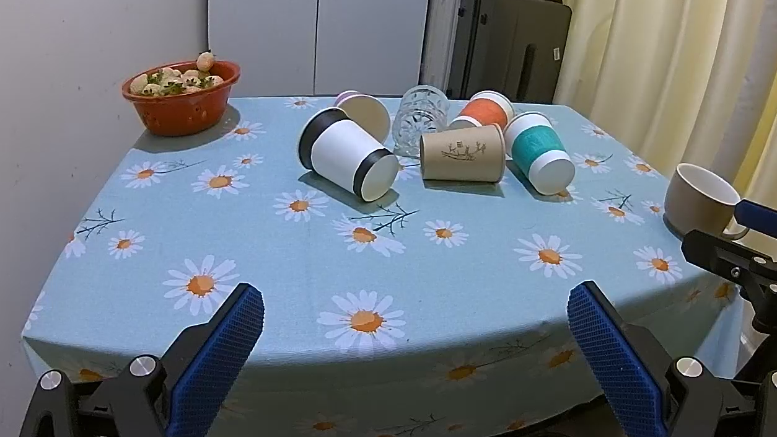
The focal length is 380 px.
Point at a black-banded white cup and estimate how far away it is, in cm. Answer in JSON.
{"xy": [339, 150], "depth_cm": 37.2}
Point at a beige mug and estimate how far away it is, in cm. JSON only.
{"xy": [700, 200], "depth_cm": 35.4}
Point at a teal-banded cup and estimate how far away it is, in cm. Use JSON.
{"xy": [535, 147], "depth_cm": 43.7}
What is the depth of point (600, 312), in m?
0.092
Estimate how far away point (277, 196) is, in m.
0.375
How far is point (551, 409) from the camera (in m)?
0.393
